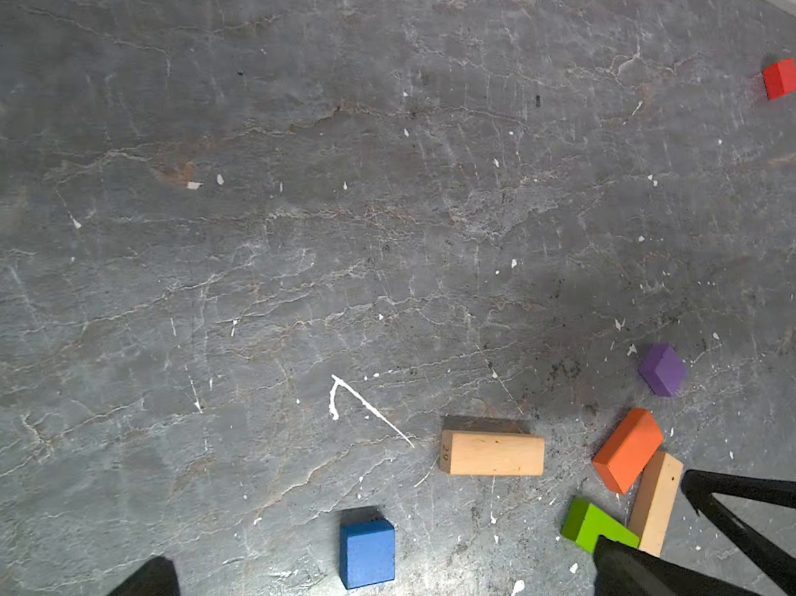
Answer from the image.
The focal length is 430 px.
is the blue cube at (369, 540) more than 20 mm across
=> Yes
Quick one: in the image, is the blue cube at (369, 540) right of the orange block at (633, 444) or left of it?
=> left
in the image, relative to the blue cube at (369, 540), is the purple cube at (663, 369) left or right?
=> right
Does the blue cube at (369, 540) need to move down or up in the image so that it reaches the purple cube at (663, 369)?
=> up
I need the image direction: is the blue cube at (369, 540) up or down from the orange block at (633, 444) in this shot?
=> down
